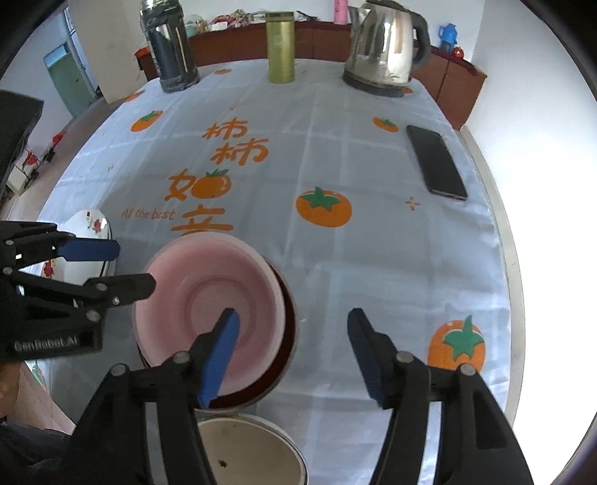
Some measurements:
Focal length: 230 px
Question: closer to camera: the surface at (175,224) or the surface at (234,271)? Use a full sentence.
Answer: Out of the surface at (175,224) and the surface at (234,271), closest to the camera is the surface at (234,271).

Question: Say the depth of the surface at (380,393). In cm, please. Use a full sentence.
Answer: By my estimate, the surface at (380,393) is 6.6 cm from the camera.

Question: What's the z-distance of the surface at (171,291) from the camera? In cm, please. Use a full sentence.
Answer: The estimated depth of the surface at (171,291) from the camera is 17.5 cm.

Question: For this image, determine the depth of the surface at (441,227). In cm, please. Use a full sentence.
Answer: Measured from the camera, the surface at (441,227) is 24.2 cm away.

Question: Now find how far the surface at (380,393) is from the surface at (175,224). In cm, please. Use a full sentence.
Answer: The real-world distance between the surface at (175,224) and the surface at (380,393) is approximately 27.2 cm.

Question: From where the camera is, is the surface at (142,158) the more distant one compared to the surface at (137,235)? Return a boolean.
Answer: true

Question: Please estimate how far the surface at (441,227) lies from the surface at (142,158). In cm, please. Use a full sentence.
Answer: In the real scene, the surface at (441,227) and the surface at (142,158) are separated by 48.8 cm, point to point.

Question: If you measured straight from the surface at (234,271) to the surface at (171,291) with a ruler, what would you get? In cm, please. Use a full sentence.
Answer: In the real scene, the surface at (234,271) and the surface at (171,291) are separated by 5.9 cm, point to point.

